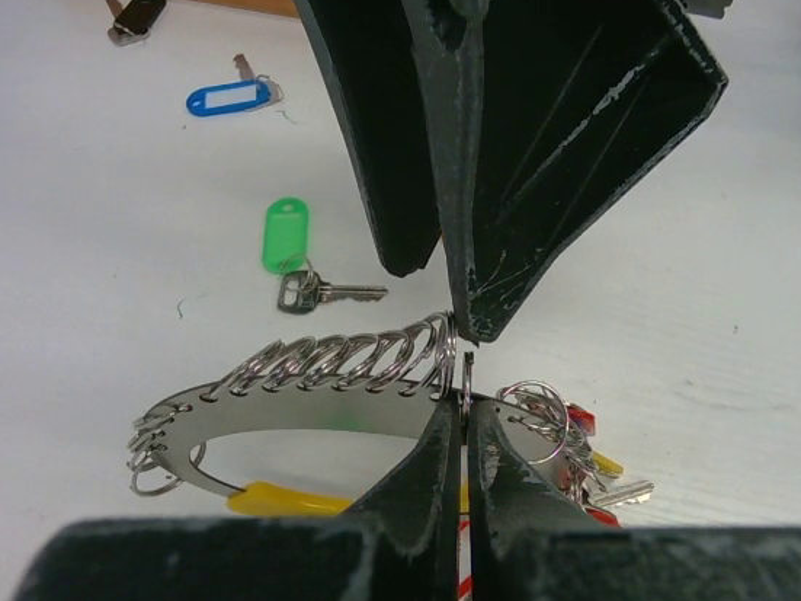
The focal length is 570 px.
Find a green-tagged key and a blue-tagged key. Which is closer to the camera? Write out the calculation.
Green-tagged key: at (291, 236), depth ≈ 28.7 cm
Blue-tagged key: at (226, 98), depth ≈ 33.4 cm
Compare the depths: 28.7 < 33.4
Closer to the camera: green-tagged key
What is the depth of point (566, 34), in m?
0.104
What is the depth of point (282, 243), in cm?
28.4
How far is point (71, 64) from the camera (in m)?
0.348
